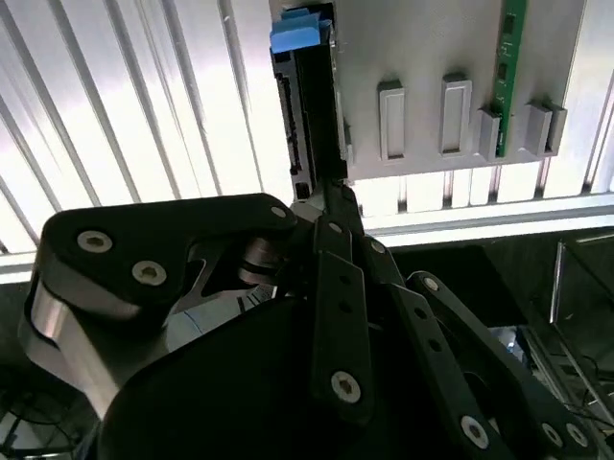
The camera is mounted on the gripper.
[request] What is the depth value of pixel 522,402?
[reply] 8.4 centimeters
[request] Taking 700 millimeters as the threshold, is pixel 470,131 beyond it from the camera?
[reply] no
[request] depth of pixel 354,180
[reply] 32.3 centimeters
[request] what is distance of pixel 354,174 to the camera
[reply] 32.0 centimeters
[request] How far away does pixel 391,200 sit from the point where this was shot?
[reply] 33.8 centimeters
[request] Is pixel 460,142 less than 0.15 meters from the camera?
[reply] no
